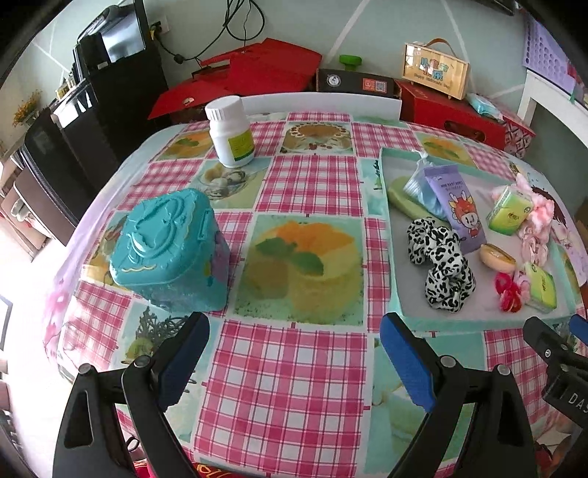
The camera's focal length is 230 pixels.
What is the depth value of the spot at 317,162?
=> about 11.8 inches
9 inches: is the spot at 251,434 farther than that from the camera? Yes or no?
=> no
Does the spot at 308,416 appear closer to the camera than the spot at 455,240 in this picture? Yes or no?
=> yes
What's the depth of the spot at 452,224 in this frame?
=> about 7.3 inches
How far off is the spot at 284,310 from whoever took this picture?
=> about 7.4 inches
